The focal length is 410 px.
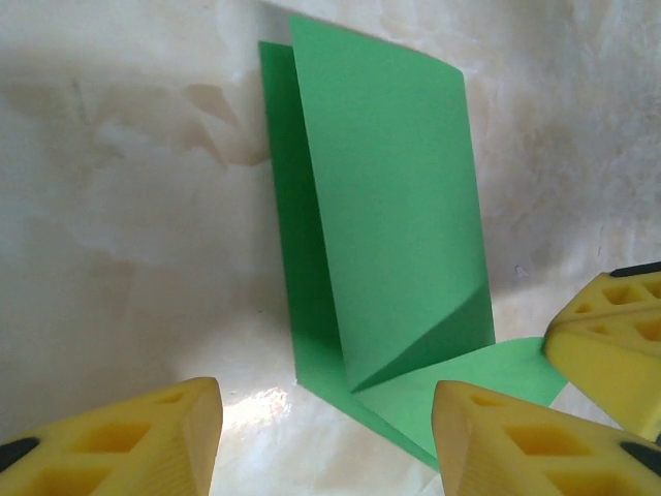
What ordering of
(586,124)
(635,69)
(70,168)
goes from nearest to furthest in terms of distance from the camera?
(70,168)
(586,124)
(635,69)

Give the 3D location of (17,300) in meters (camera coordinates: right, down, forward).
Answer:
(-0.061, 0.010, 0.079)

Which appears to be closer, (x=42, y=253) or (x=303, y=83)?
(x=42, y=253)

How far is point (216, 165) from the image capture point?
10.4 centimetres

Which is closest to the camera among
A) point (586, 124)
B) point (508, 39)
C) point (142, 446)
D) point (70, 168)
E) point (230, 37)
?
point (142, 446)

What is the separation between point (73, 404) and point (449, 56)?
17.0 centimetres

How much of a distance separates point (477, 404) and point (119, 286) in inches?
3.14

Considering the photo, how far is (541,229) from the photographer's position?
0.222 meters

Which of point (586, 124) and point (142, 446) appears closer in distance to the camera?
point (142, 446)

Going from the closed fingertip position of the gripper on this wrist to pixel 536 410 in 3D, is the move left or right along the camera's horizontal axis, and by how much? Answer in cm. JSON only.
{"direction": "right", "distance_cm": 3.8}

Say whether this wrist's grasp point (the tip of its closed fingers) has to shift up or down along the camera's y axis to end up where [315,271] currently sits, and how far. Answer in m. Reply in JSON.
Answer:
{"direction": "up", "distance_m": 0.028}

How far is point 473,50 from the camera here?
0.172 meters

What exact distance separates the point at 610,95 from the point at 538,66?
11.1 cm

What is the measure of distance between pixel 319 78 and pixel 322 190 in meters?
0.032

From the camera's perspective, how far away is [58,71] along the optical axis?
0.081 m

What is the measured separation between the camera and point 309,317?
125mm

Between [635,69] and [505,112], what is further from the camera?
[635,69]

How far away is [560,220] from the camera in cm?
23.6

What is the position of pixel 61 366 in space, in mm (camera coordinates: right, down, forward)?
(-55, 24, 85)

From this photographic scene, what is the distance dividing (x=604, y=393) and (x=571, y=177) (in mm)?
156

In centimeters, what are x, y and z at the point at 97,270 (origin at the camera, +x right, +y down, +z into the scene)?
(-4.9, 0.4, 8.8)

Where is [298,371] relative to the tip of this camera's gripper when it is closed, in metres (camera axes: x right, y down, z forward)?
(-0.008, 0.002, 0.030)

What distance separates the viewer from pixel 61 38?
0.081 meters

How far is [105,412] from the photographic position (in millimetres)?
73

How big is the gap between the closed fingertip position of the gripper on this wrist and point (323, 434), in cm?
4.5

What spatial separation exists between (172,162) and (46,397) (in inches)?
2.25

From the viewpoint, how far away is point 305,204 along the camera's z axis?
0.398 feet
